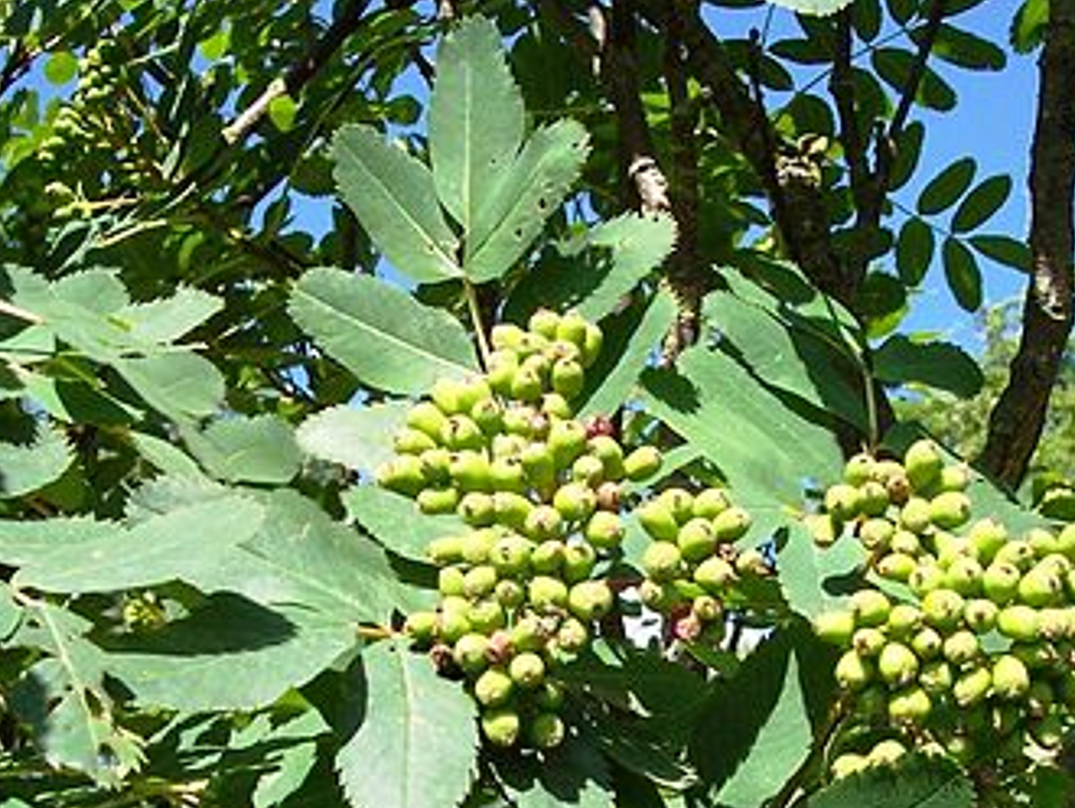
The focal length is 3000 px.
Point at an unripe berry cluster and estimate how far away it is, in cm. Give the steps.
Location: (519, 522)
Endpoints: (509, 747), (532, 317)
Size in pixels = sqrt((532 - 509)**2 + (747 - 317)**2) = 431 px
True size ~ 9.2 cm
Depth = focal length * true size / size in pixels = 3000 * 9.2 / 431 = 64.0 cm
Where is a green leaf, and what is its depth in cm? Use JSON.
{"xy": [115, 548], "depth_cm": 63.4}
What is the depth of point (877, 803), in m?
0.662
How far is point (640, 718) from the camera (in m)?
0.683
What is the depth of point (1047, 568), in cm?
64.4
